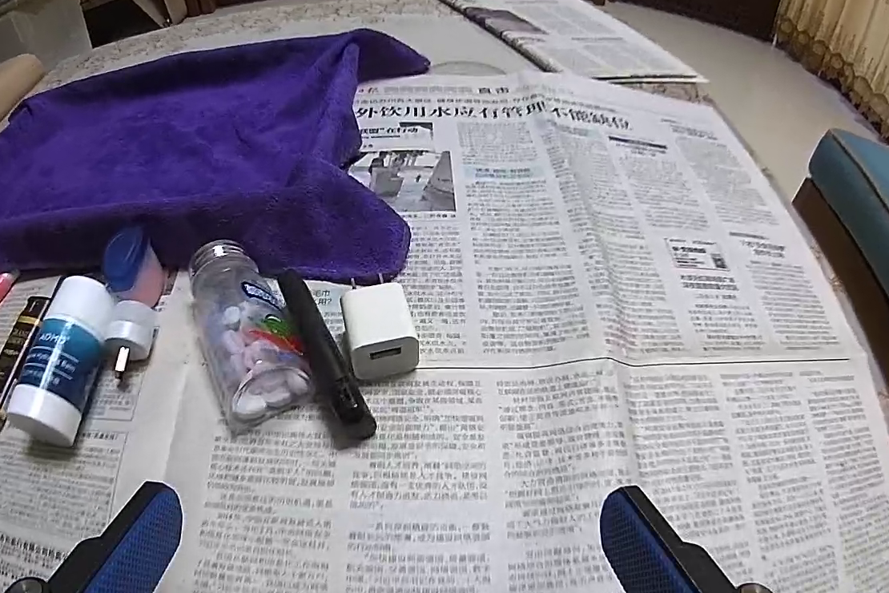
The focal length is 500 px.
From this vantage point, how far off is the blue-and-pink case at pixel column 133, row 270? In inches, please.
about 8.2 inches
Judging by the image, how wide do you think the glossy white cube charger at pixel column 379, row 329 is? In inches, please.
about 1.1 inches
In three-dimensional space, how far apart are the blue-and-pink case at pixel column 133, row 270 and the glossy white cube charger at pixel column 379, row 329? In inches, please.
about 4.8 inches
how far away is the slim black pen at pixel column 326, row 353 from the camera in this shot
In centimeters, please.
about 19.1 centimeters
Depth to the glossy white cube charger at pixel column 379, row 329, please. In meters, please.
about 0.189 meters
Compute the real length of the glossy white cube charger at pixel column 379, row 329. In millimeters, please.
about 39 millimeters
